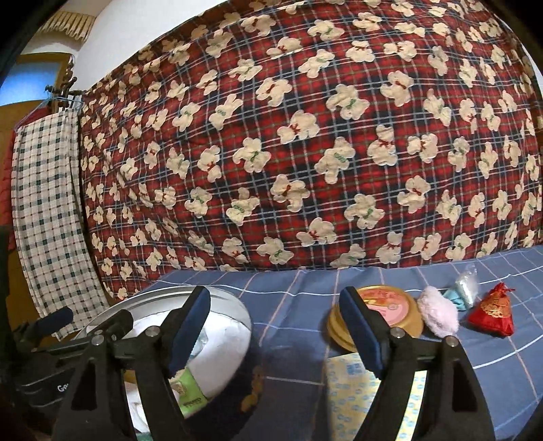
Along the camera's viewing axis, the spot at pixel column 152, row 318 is 29.6 centimeters out.
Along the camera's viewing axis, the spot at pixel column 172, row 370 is 6.0 centimeters out.
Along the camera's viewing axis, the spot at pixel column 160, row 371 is 5.1 centimeters out.
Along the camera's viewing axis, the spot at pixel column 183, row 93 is 39.1 centimeters out.
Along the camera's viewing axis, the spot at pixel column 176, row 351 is 6.8 centimeters out.
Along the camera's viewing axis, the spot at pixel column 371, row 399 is 10.1 centimeters out.
